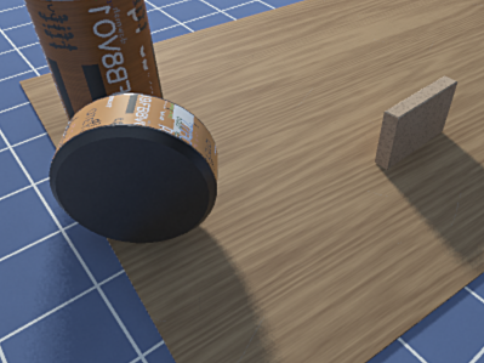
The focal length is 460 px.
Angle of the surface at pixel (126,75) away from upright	0 degrees
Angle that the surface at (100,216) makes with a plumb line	0 degrees
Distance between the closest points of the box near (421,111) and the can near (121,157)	11.1 cm
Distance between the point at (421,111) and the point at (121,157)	19.4 cm
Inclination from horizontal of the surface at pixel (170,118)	33 degrees
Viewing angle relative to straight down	47 degrees
